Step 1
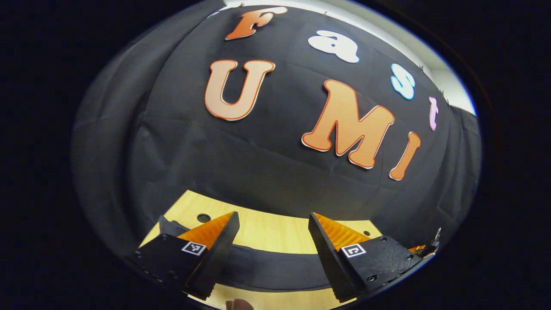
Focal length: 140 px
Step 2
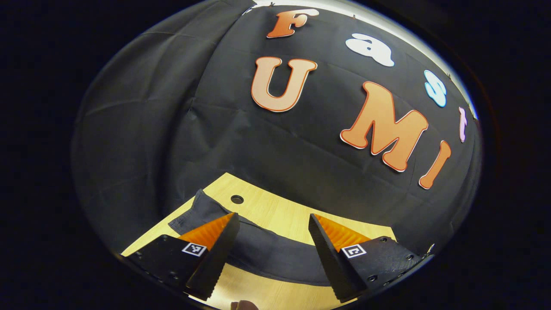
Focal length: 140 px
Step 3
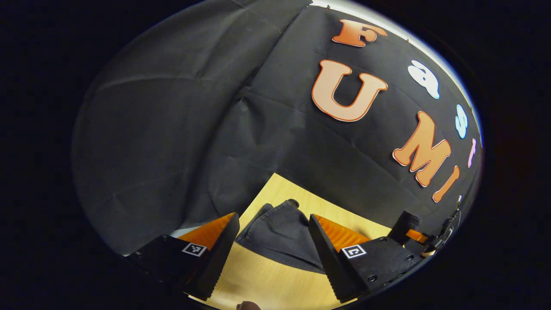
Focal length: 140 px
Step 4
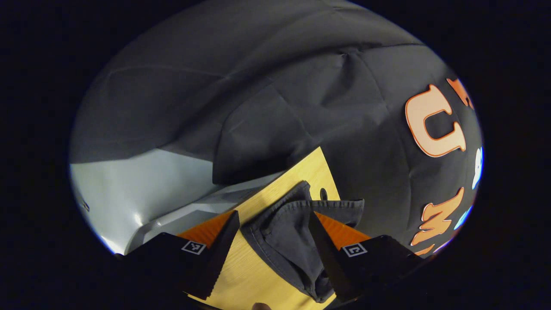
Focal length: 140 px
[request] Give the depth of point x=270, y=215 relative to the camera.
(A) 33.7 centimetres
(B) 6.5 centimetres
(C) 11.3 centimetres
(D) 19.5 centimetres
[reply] D
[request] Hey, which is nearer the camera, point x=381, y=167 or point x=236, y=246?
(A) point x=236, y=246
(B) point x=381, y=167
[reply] A
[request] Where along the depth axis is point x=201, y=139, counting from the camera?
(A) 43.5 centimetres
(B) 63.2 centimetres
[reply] B
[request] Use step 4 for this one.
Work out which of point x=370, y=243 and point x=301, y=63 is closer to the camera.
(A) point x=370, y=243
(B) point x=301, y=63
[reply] A
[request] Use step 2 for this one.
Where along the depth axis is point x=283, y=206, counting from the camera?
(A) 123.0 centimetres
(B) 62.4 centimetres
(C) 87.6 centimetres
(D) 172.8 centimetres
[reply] B
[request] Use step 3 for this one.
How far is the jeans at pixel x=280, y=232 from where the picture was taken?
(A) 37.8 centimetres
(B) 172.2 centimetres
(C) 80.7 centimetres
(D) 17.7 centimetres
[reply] A
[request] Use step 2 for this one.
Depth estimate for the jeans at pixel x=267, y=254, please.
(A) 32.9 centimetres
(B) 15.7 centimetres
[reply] A
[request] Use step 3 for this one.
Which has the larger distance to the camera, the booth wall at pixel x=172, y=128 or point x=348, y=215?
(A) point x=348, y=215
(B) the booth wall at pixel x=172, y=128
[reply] A
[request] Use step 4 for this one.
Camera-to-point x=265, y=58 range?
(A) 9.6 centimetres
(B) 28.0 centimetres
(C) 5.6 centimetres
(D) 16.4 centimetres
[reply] B
